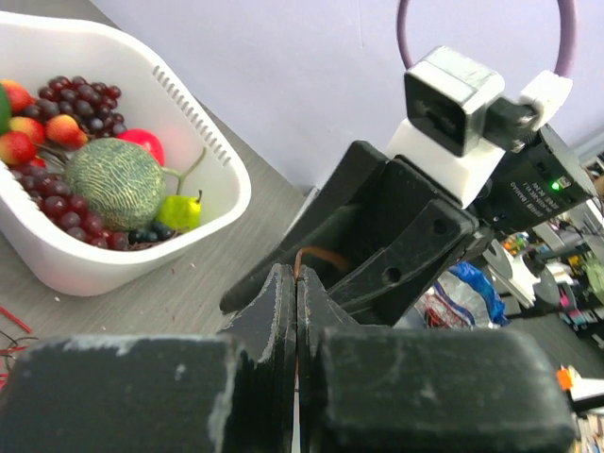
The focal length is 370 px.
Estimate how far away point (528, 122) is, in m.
0.168
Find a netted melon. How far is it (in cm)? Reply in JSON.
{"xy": [111, 172], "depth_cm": 42.6}
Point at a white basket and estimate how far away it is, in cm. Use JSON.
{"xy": [41, 47], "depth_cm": 47.0}
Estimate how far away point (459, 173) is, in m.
0.191
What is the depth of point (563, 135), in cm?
67.2
